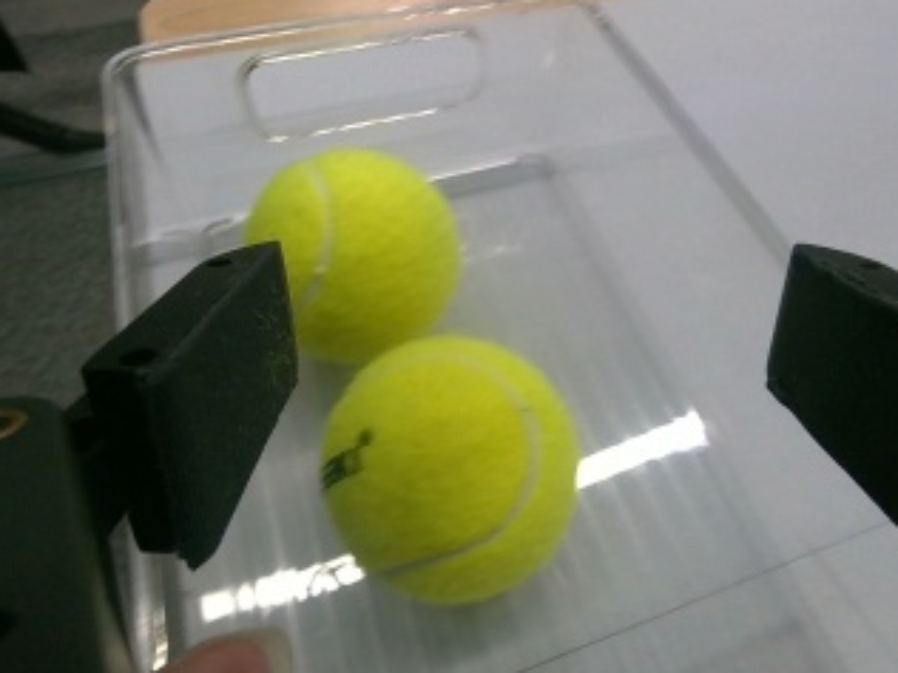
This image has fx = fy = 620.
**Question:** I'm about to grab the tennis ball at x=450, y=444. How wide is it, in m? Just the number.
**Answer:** 0.063

